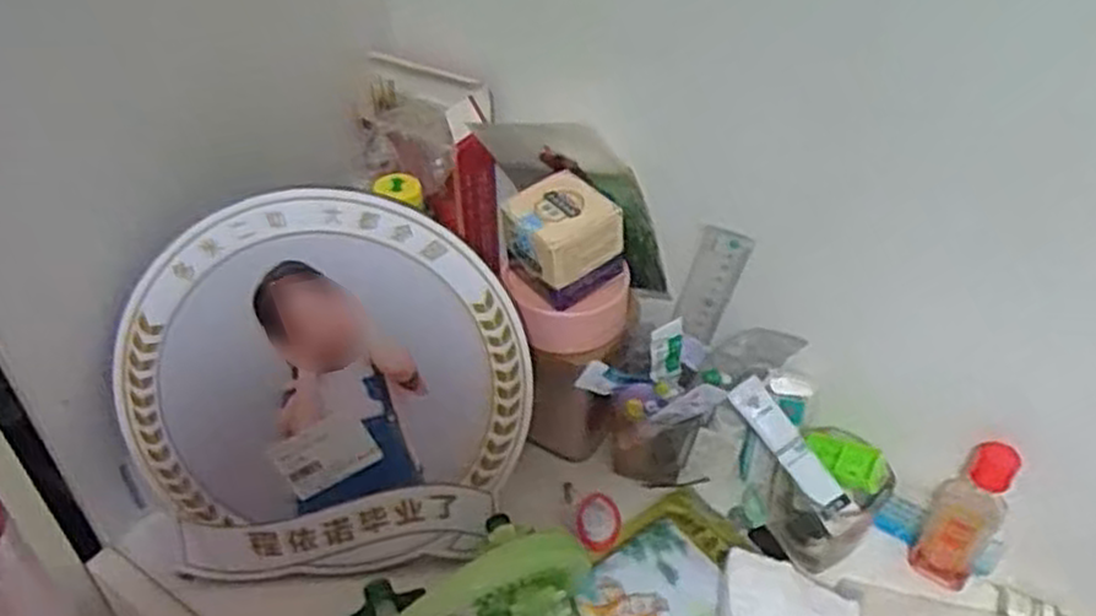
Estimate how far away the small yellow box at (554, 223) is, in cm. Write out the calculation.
Edges: (515, 258), (609, 199)
Actual size: about 7.0 cm
Apparent size = sqrt((609 - 515)^2 + (258 - 199)^2) = 111 px
Focal length: about 890 px
Depth = focal length * actual size / apparent size = 890 * 7.0 / 111 = 56.1 cm
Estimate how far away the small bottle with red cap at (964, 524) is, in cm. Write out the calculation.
Edges: (1001, 441), (932, 579)
Actual size: about 9.4 cm
Apparent size = sqrt((1001 - 932)^2 + (579 - 441)^2) = 154 px
Depth = focal length * actual size / apparent size = 890 * 9.4 / 154 = 54.3 cm
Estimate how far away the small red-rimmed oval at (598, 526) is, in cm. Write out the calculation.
Edges: (597, 491), (597, 553)
Actual size: about 4.2 cm
Apparent size = 553 - 491 = 62 px
Depth = focal length * actual size / apparent size = 890 * 4.2 / 62 = 60.3 cm
